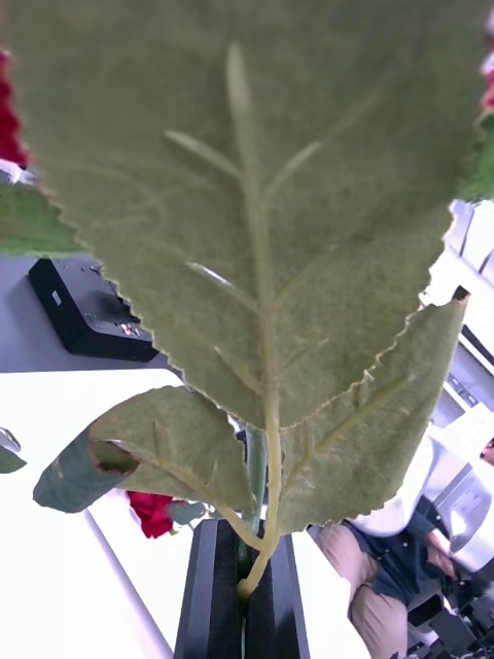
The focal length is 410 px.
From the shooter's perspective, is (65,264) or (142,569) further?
(65,264)

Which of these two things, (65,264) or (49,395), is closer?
(49,395)

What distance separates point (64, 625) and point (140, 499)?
15.8 cm

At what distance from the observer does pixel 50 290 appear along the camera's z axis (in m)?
2.12

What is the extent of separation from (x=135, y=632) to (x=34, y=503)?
0.18 metres

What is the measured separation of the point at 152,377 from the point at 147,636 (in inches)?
19.87

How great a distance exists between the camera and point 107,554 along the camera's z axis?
481mm

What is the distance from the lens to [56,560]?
1.401ft

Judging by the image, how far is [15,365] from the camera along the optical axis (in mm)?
1726

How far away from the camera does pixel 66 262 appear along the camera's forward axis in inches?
89.31

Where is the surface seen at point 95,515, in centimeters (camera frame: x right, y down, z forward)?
(-18.4, 22.9, 49.3)

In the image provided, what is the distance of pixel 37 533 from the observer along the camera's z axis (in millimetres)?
433

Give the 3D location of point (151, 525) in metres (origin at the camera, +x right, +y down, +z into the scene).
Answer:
(-0.123, 0.259, 0.529)

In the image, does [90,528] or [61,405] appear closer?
[90,528]

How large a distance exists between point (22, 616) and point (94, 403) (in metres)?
0.33

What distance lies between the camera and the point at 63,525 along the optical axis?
463mm

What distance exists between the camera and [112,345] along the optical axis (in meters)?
2.18

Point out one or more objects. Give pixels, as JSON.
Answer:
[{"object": "seated person", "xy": [411, 556]}]
